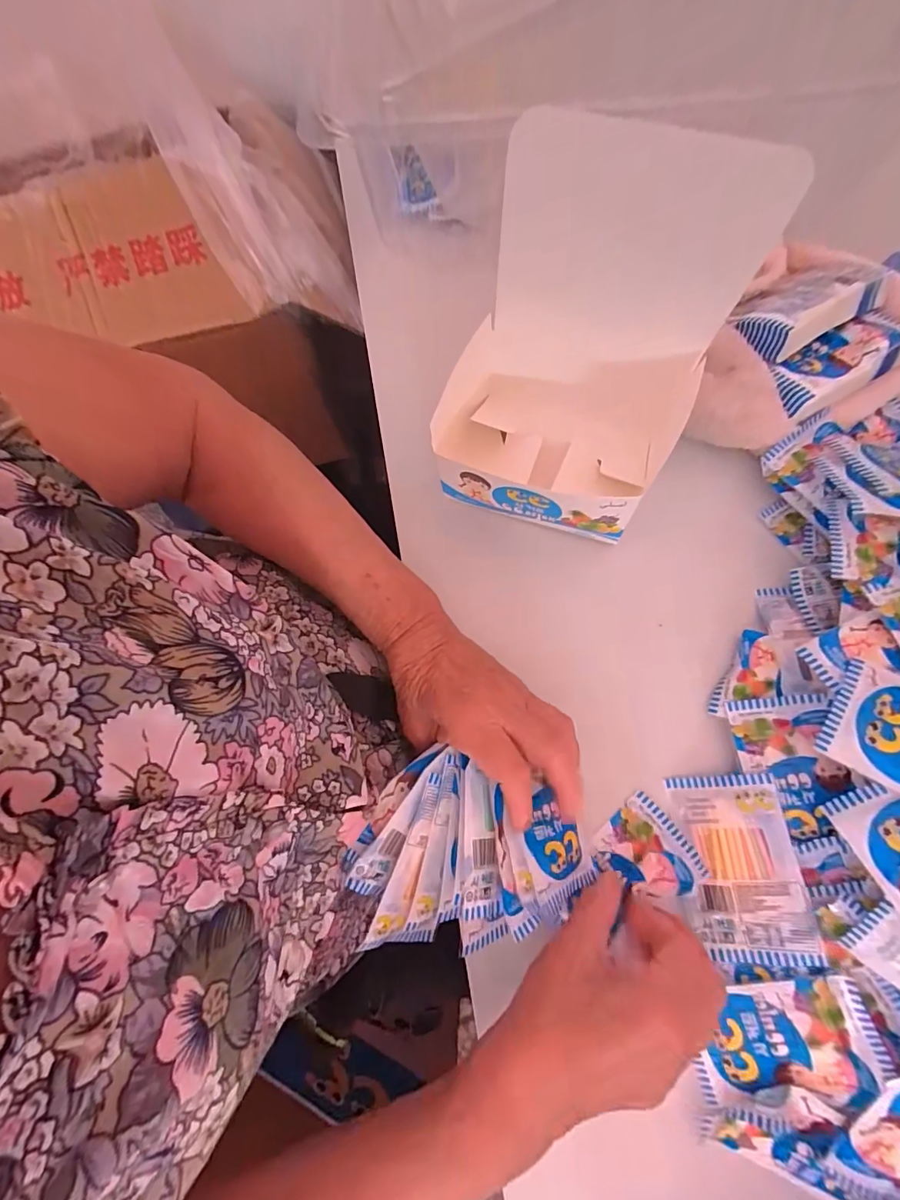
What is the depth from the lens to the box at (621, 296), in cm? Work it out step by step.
Opposite edges: (670, 125), (559, 528)
Actual span across the view ≈ 25.3 cm
Span in the image = sqrt((670 - 559)^2 + (528 - 125)^2) = 418 px
Focal length ≈ 460 px
Distance from the camera = focal length * actual span / span in the image = 460 * 25.3 / 418 = 27.8 cm
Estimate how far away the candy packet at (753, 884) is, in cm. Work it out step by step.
Opposite edges: (714, 775), (767, 966)
Actual span across the view ≈ 12.5 cm
Span in the image = sqrt((767 - 714)^2 + (966 - 775)^2) = 198 px
Distance from the camera = focal length * actual span / span in the image = 460 * 12.5 / 198 = 29.0 cm
